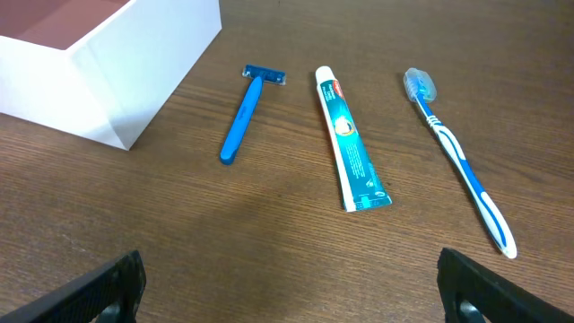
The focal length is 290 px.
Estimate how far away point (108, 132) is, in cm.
21.6
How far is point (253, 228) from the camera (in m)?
0.206
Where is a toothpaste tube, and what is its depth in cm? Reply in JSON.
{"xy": [365, 196], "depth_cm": 21.6}
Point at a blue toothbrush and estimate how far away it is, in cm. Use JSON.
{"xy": [419, 86], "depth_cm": 28.5}
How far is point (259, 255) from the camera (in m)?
0.195
